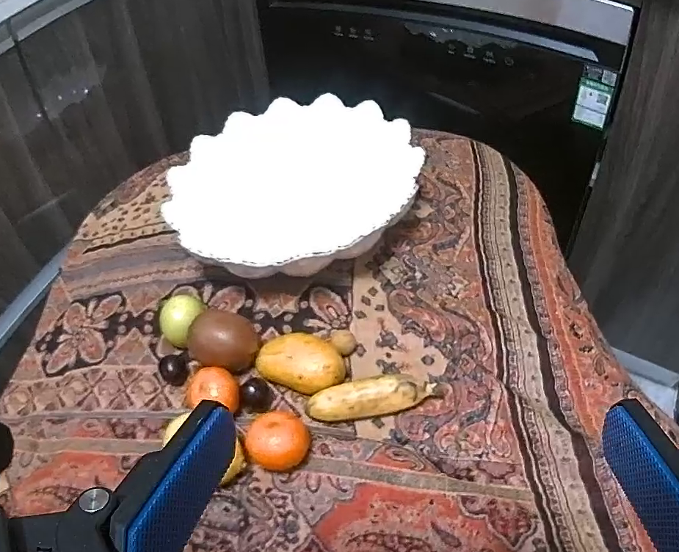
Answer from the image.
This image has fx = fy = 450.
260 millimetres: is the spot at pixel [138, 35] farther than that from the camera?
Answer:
yes
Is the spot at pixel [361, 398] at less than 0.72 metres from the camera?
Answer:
yes
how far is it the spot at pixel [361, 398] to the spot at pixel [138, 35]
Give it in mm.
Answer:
605 millimetres
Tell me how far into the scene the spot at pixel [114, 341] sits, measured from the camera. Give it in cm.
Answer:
42.4 centimetres
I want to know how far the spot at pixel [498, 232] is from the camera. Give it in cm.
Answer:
45.6 centimetres
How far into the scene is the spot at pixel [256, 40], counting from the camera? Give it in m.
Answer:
0.729 metres
